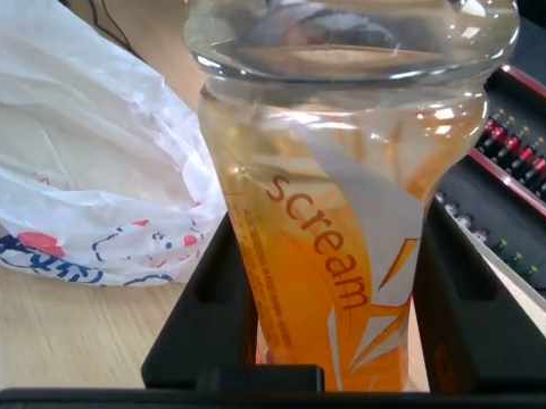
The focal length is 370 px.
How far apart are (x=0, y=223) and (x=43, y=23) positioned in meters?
0.190

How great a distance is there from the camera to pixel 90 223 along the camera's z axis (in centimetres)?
23.2

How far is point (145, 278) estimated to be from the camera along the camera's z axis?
10.14 inches

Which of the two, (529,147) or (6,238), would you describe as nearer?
(6,238)

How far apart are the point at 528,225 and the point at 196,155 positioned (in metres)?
1.751

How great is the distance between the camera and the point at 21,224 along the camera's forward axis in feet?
0.709

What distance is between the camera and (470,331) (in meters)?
0.069

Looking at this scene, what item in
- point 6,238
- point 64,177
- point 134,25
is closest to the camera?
point 6,238

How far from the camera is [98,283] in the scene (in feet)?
0.794

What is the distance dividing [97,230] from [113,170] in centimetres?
9.7

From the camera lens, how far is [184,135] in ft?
1.289

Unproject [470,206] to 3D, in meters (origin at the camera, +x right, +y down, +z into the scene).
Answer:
(0.987, 0.010, 1.752)

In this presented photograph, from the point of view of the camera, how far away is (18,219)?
0.709 feet

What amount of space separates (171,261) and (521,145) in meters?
1.780

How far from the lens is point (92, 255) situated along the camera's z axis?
0.234 metres

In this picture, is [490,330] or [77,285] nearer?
[490,330]

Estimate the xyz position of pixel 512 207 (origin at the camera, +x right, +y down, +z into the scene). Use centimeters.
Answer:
(113.5, 1.5, 163.9)

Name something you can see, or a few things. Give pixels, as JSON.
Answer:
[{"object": "bottle", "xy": [336, 216]}]
